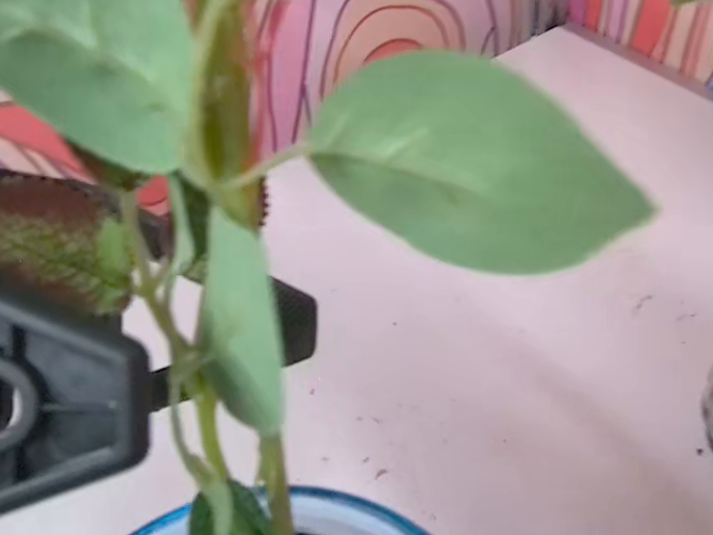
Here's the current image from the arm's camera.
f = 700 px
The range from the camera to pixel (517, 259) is 9.5 centimetres.
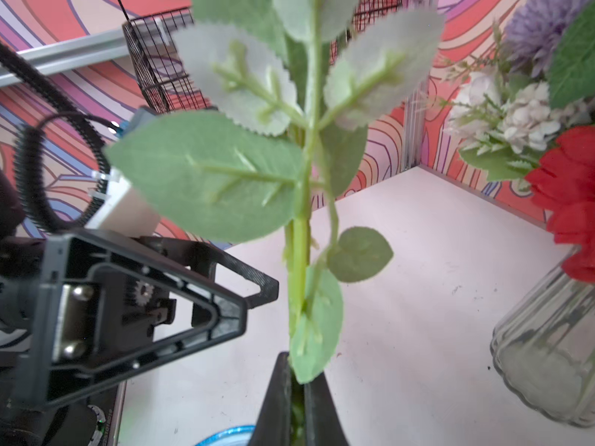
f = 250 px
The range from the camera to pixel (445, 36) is 50.7 centimetres.
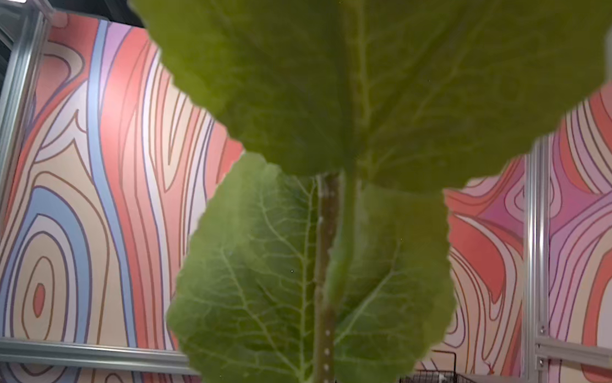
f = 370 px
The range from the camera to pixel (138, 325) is 62.6 centimetres.
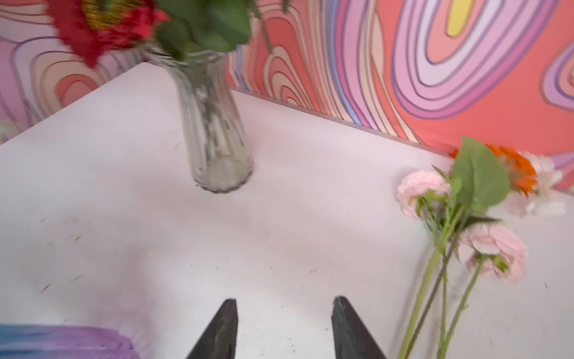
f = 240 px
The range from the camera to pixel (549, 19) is 32.3 centimetres.
